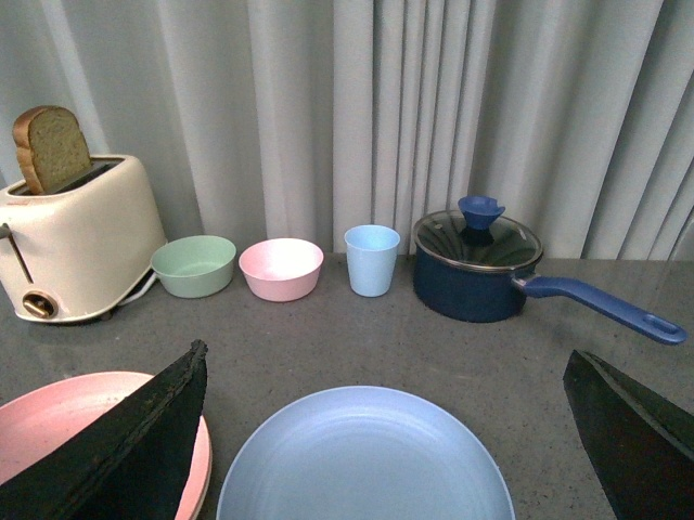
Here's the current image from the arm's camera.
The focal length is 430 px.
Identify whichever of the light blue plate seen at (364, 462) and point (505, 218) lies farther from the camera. point (505, 218)
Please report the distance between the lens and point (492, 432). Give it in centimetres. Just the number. 41.2
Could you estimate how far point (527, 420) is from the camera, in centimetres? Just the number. 42.3
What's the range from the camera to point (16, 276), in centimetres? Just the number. 48.9
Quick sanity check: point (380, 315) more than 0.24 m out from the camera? yep
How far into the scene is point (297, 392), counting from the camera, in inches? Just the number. 17.8
